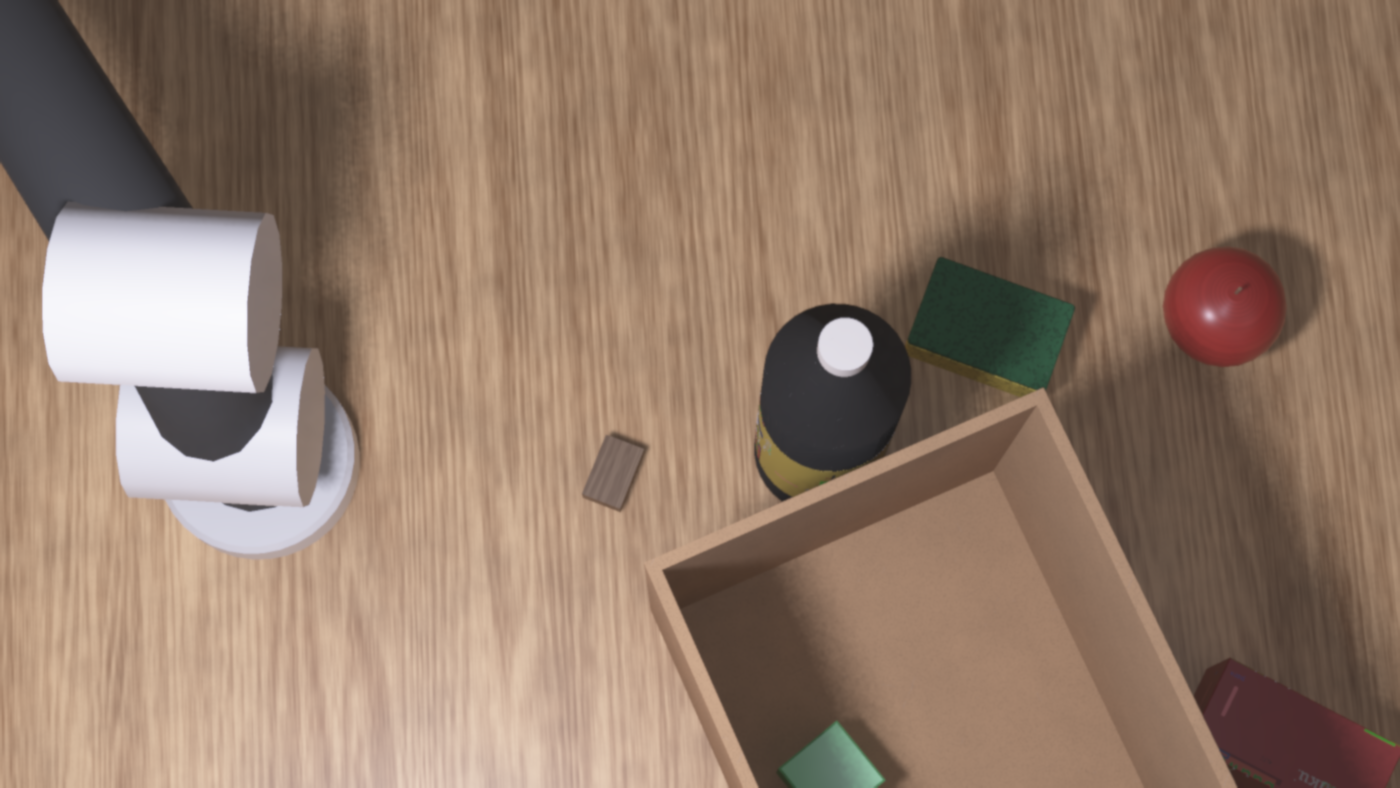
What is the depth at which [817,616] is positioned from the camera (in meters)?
1.633

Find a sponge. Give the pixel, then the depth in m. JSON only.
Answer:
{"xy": [989, 329], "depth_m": 1.638}

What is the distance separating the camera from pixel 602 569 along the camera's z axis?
1.643 m

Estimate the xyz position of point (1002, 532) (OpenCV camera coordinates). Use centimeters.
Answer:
(20.5, 9.4, 164.5)

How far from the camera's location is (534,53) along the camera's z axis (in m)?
1.721

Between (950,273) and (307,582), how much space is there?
0.484 meters

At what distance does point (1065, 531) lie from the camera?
151.3 centimetres

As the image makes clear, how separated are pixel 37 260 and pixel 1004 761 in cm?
74.9

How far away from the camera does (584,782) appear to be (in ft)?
5.289

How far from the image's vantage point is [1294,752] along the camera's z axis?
1.543 metres

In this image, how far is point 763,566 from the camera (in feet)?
5.278

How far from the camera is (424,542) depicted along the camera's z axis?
164.6 centimetres

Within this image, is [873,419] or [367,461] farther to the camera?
[367,461]

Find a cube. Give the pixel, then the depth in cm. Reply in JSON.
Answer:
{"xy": [830, 764], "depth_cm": 156.3}

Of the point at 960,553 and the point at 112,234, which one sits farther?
the point at 960,553

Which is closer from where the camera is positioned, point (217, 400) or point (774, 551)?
point (217, 400)

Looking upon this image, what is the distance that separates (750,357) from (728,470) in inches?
3.18

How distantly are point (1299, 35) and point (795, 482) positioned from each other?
1.666 ft

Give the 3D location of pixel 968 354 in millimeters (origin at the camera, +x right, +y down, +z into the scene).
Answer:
(181, -27, 1634)
